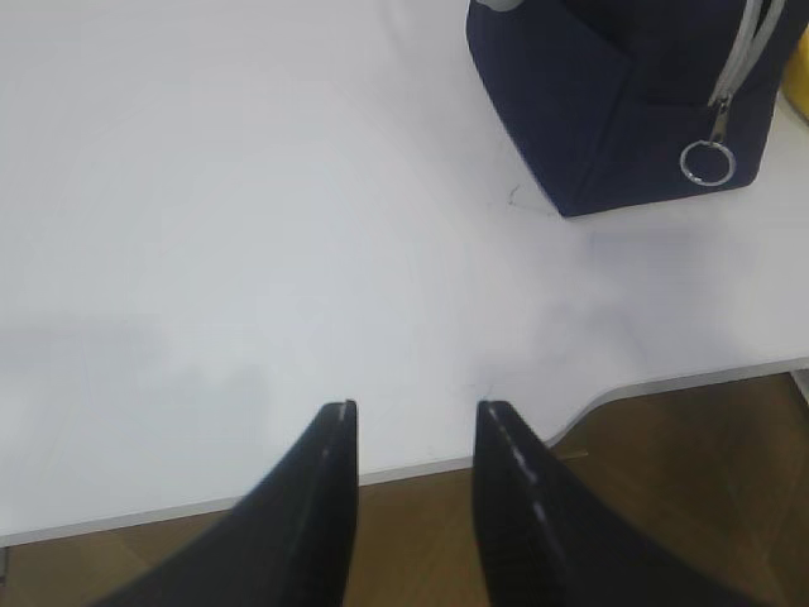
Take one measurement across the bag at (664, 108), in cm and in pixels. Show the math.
Physical size ~ 18.8 cm
Endpoints: (496, 108), (772, 108)
Size in pixels = 772 - 496 = 276 px
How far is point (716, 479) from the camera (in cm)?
100.8
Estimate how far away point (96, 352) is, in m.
0.383
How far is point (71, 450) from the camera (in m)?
0.348
